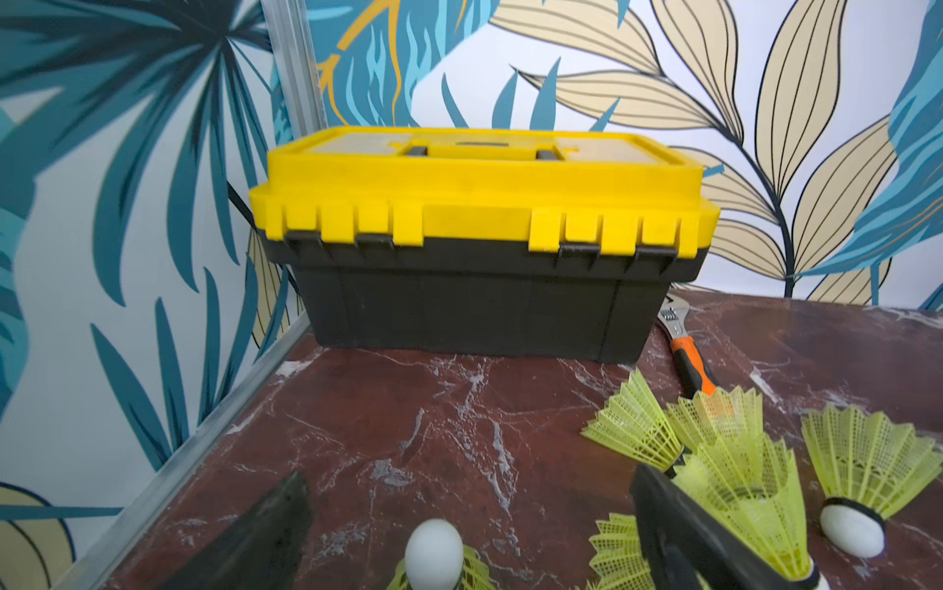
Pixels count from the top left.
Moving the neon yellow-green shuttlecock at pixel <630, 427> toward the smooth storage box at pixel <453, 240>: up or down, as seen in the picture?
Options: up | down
up

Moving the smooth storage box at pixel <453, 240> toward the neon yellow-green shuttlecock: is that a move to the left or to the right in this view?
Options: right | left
right

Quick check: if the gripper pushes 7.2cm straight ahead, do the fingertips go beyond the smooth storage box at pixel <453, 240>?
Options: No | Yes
No

